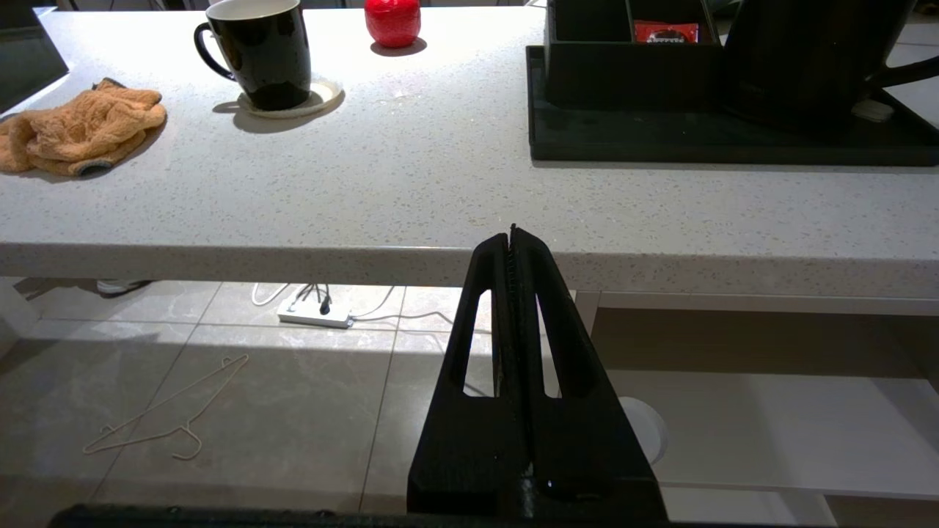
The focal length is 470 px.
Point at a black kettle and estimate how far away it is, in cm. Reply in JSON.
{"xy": [807, 58], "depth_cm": 39.1}
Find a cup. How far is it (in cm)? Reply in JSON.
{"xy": [265, 53], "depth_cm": 45.2}
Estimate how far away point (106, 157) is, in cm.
42.2
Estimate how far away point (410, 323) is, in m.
1.277
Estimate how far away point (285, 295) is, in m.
1.365
